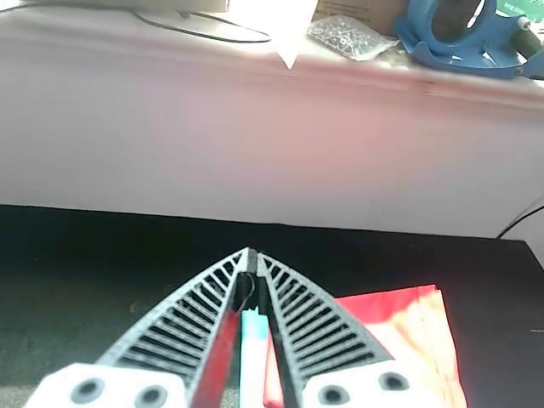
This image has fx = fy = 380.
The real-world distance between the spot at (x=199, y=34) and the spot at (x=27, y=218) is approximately 35.8 cm.
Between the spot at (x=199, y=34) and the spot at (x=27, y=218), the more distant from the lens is the spot at (x=27, y=218).
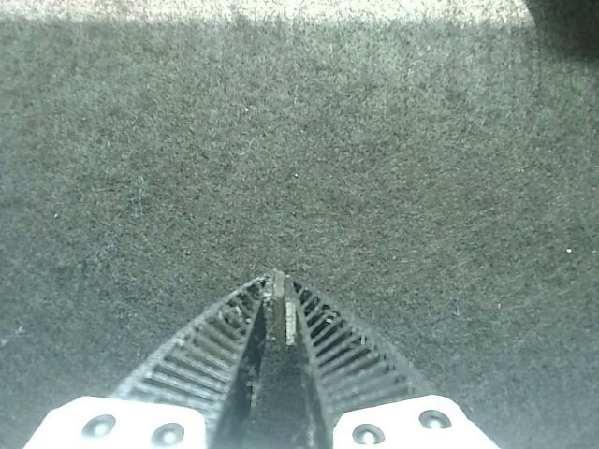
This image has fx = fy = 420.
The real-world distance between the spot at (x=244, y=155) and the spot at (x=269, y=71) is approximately 3.3 cm.
